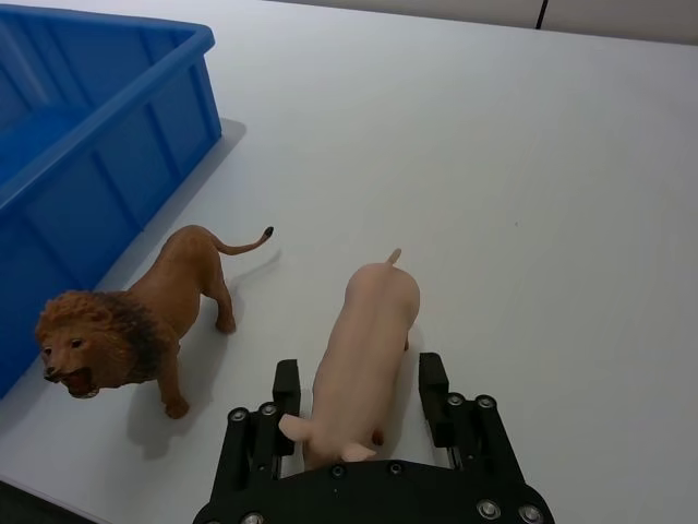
Distance of the point at (646, 205) from the lens, in metres? A rough figure will do. Reply in plain English. Answer: 0.26 meters from the camera.
Tell me if the point at (572, 433) is farther away than the point at (526, 152). Return a boolean. Answer: False
distance camera the point at (220, 95)
Answer in metres. A rough figure will do. Reply in plain English. Answer: Around 0.36 meters.
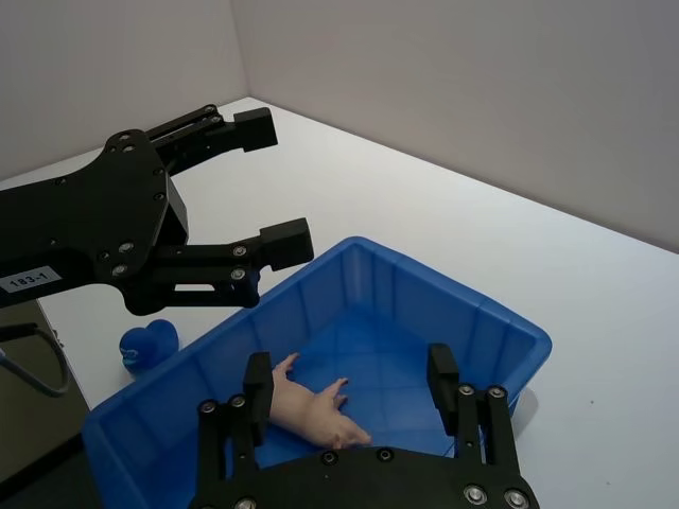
Distance of the point at (149, 386) from the lens, in metres? A rough figure will do. Reply in plain English. Answer: 0.26 meters from the camera.
Tell me if the point at (30, 240) is farther away than the point at (568, 197). Return a boolean. Answer: False
distance camera the point at (292, 353)
Answer in metres. A rough figure will do. Reply in plain English. Answer: Around 0.35 meters.
